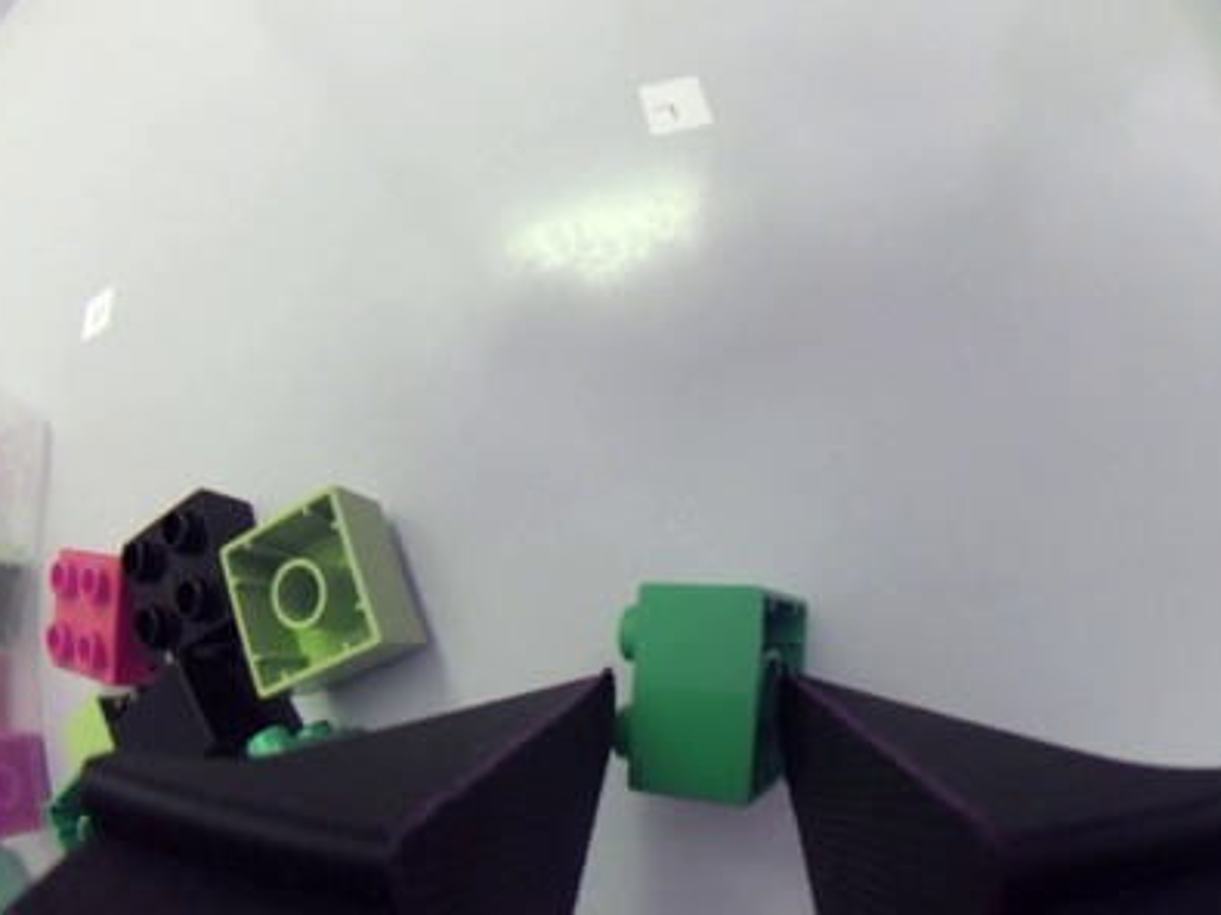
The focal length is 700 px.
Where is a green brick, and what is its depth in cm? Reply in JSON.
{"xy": [721, 672], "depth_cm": 9.8}
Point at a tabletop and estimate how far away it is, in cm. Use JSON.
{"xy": [975, 403], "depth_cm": 13.5}
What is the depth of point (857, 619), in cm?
12.9
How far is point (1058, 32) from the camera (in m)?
0.153
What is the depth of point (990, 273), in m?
0.140
